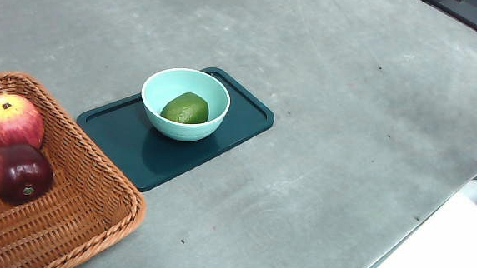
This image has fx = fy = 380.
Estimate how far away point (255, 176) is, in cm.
52.2
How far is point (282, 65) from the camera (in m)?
0.698
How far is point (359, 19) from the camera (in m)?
0.852
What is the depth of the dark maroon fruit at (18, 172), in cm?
40.0
